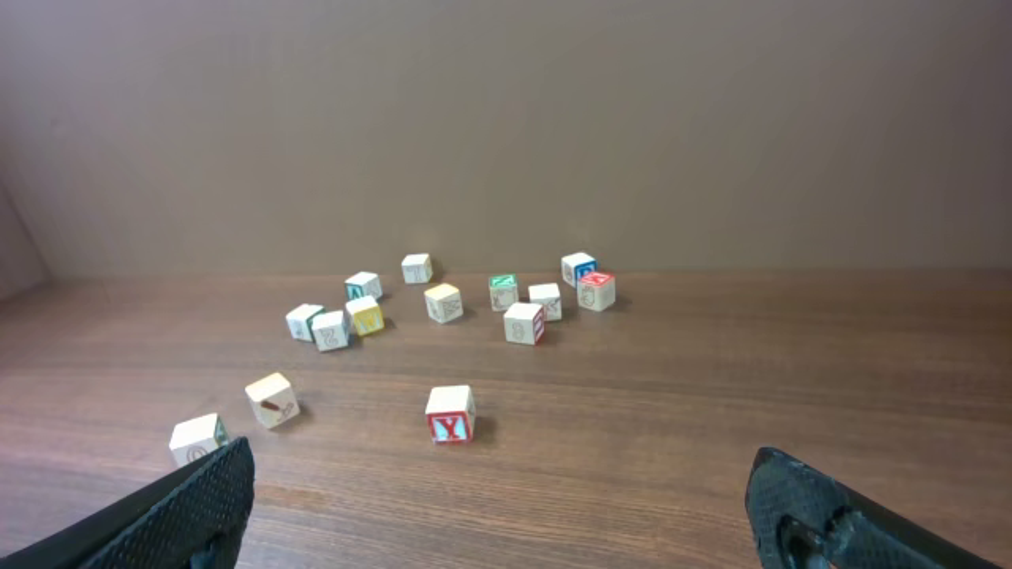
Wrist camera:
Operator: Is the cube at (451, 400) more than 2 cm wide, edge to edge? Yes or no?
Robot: yes
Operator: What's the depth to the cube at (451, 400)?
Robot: around 38.4 cm
